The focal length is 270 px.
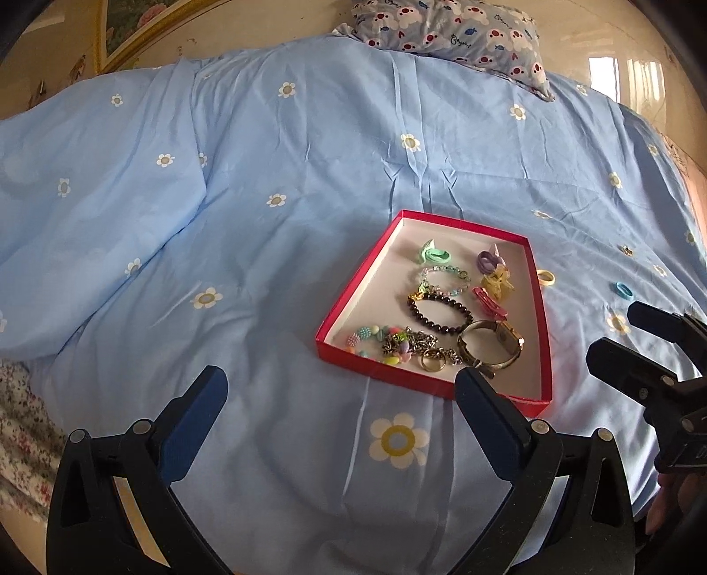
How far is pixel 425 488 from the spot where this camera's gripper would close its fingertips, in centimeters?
12.1

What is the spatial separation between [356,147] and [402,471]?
59.0cm

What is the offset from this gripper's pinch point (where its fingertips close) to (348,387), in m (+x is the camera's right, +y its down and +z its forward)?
(0.007, 0.048, 0.094)

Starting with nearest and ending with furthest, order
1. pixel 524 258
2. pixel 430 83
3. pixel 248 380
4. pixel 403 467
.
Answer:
pixel 403 467, pixel 248 380, pixel 524 258, pixel 430 83

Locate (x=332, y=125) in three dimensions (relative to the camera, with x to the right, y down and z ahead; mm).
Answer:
(-17, -377, 540)

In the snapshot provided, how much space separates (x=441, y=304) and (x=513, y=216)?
0.993 feet

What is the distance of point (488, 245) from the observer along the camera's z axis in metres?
0.376

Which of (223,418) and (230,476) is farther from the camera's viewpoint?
(223,418)

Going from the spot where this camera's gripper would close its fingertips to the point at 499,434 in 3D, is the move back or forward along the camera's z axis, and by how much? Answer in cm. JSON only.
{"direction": "back", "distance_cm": 6.4}

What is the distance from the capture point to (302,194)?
58.0cm

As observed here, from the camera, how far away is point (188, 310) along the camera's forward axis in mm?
345

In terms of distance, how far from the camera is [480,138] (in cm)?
50.4

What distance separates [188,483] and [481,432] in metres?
0.245

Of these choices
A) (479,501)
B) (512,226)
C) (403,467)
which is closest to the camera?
(479,501)

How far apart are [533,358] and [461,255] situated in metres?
0.189

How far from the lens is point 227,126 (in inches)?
23.15

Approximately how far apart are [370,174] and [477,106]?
1.091 feet

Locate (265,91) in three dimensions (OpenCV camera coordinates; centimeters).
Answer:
(-18.9, -50.3, 53.7)

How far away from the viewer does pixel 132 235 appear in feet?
1.434

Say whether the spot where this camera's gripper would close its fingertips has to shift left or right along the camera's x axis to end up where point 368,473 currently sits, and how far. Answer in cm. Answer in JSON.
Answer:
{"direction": "right", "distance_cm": 2.1}

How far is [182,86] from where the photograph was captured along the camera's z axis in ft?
1.812

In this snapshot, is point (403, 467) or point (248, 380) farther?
point (248, 380)

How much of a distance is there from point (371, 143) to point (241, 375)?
524mm

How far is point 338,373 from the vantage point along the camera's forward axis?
23.6cm

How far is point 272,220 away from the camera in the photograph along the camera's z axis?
524 millimetres

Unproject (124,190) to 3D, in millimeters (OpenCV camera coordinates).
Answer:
(-504, -235, 456)

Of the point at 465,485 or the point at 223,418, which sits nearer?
the point at 465,485
